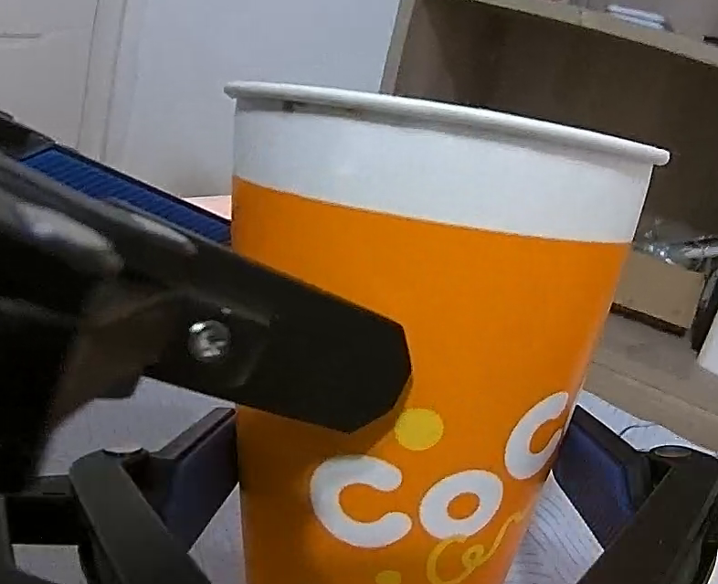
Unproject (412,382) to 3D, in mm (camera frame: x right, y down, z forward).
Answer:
(7, 13, 94)

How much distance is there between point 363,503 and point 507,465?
0.078 ft

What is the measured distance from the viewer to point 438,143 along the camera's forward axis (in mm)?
82

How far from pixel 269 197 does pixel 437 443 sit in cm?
4.4

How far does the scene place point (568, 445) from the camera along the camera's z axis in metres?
0.118

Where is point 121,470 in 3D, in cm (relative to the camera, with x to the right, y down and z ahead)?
(-3.3, 2.5, 8.9)

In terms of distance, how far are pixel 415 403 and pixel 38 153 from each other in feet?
0.288

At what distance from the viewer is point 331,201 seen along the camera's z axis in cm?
8.9

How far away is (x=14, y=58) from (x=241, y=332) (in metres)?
1.376

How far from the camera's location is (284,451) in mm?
109

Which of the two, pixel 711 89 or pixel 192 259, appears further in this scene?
pixel 711 89

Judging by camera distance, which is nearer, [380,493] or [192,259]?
[192,259]

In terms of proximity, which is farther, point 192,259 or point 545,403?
point 545,403

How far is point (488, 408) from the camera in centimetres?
9.7

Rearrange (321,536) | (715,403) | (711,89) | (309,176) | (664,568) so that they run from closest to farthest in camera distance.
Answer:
1. (664,568)
2. (309,176)
3. (321,536)
4. (715,403)
5. (711,89)

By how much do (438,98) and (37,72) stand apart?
903 mm

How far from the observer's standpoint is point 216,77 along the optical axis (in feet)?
4.276

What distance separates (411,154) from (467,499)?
56 millimetres

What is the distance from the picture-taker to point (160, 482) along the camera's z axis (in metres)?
0.100

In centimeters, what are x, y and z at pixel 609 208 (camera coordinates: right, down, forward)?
(3.5, -1.2, 9.0)

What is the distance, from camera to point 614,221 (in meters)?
0.092

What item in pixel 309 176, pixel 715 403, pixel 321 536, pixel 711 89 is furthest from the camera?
pixel 711 89

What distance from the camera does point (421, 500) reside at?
10.4cm
